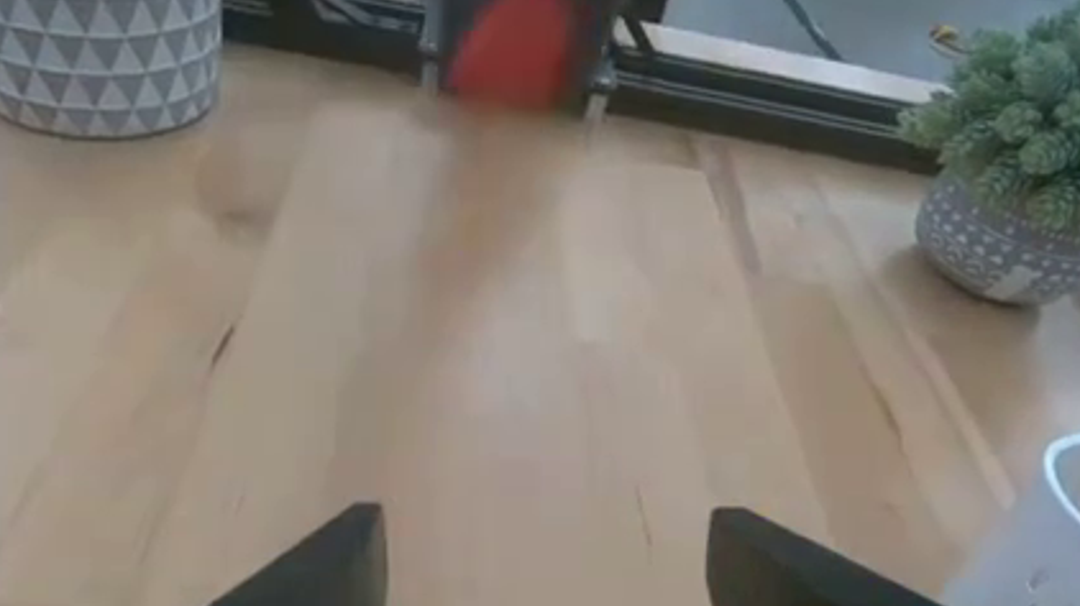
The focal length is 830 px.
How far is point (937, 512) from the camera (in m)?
0.34
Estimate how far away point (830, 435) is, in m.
0.36
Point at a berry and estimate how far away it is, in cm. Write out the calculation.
Position in the image: (515, 42)
Edges: (467, 32), (568, 50)
Apparent size = √((568 − 467)² + (50 − 32)²) = 103 px
Real size ≈ 2.1 cm
Distance = focal length × real size / apparent size = 830 × 2.1 / 103 = 16.9 cm
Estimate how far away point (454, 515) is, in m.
0.29
